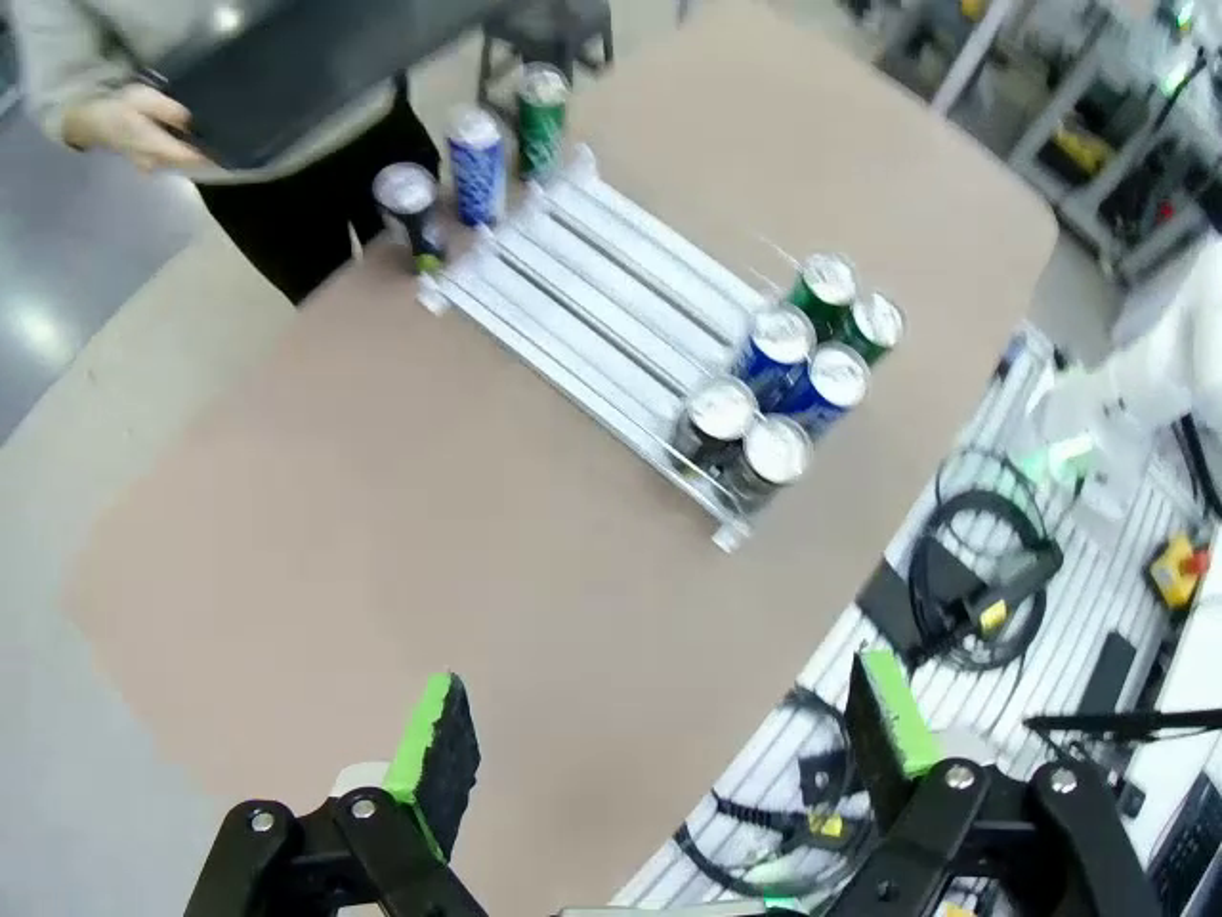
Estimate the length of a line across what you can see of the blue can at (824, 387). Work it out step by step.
Actual span ≈ 4.4 cm
Edge pixels: (805, 372), (850, 408)
Span in the image = sqrt((850 - 805)^2 + (408 - 372)^2) = 58 px
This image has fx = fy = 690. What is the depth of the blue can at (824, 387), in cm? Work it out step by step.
Distance from the camera = focal length * actual span / span in the image = 690 * 4.4 / 58 = 52.3 cm
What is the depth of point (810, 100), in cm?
79.4
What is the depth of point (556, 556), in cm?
59.3
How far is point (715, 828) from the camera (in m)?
0.667
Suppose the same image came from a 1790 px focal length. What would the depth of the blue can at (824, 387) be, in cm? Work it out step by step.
Distance from the camera = focal length * actual span / span in the image = 1790 * 4.4 / 58 = 135.8 cm
